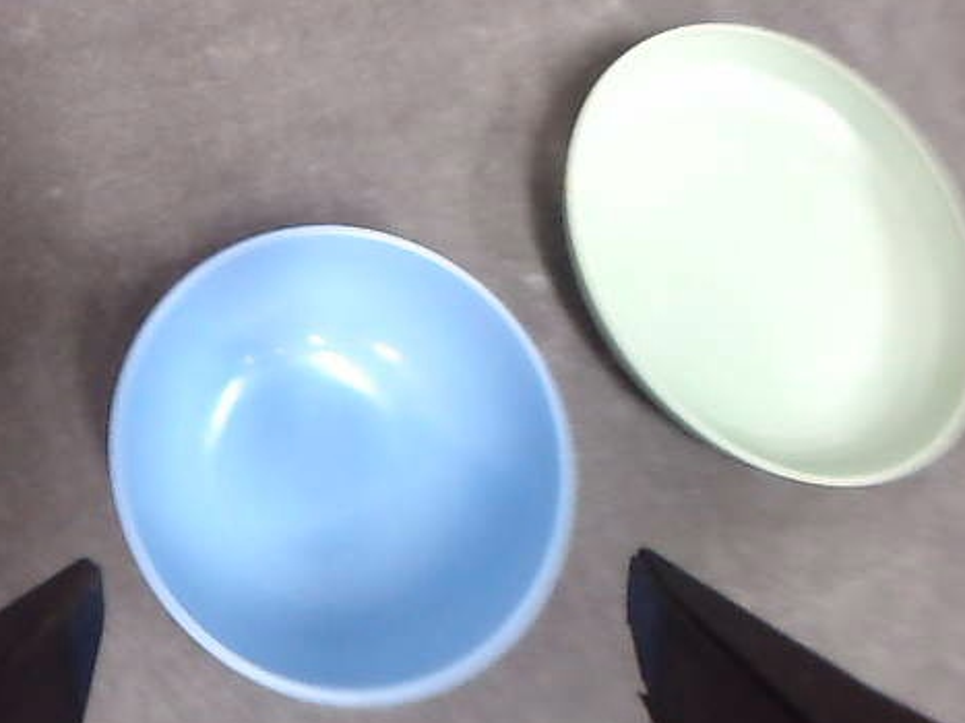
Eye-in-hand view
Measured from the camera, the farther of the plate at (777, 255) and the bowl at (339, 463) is the plate.
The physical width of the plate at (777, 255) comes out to 20.4 centimetres.
